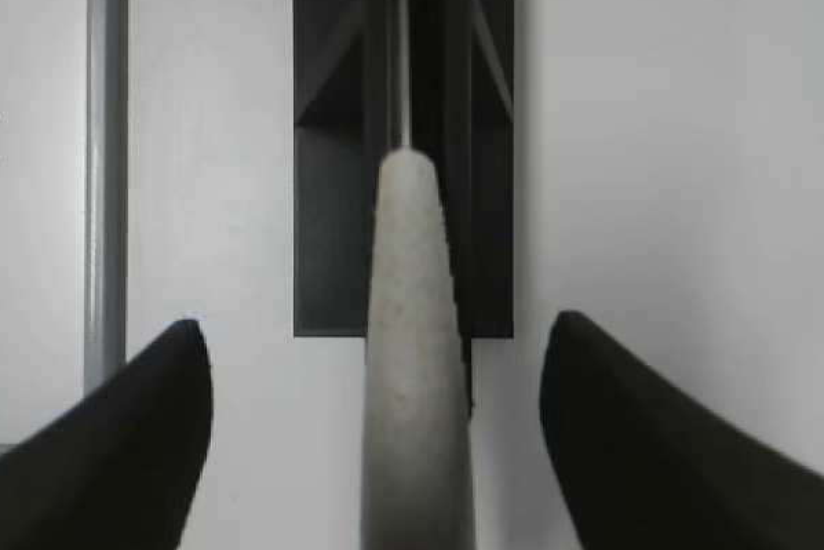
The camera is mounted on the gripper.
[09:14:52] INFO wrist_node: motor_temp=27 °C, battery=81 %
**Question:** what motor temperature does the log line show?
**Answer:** the log shows a motor temperature of 27 °C.

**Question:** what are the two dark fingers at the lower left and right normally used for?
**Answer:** they're used to close around things and grip them.

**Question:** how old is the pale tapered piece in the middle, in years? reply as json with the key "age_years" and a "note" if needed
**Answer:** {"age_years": null, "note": "can't tell its age from a photo"}

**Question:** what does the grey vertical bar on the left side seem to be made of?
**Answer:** metal, by the look of it

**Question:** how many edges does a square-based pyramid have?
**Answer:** eight edges

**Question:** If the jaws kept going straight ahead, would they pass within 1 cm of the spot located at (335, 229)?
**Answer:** No

